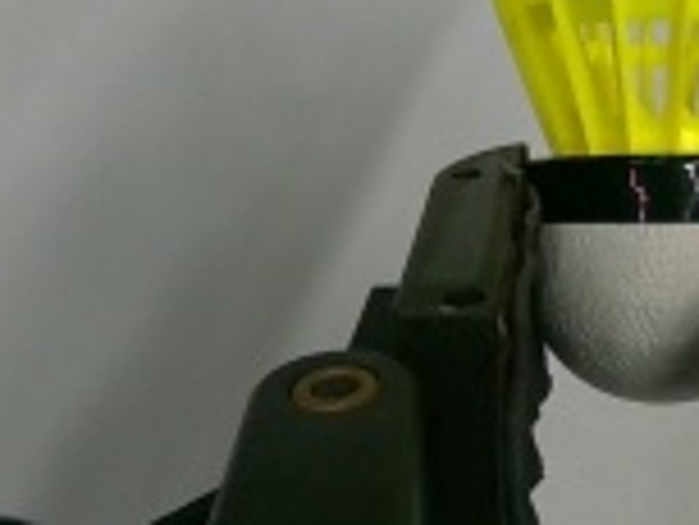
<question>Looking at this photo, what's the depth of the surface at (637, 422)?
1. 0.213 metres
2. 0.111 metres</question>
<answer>1</answer>
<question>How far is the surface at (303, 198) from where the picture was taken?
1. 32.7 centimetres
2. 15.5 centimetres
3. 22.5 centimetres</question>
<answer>3</answer>
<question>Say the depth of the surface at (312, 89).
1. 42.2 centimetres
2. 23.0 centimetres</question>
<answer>2</answer>
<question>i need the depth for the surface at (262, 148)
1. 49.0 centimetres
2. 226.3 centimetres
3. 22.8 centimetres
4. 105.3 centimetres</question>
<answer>3</answer>
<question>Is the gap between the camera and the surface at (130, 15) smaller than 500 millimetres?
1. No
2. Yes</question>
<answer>2</answer>
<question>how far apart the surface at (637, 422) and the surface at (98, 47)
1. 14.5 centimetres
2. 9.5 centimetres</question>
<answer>1</answer>
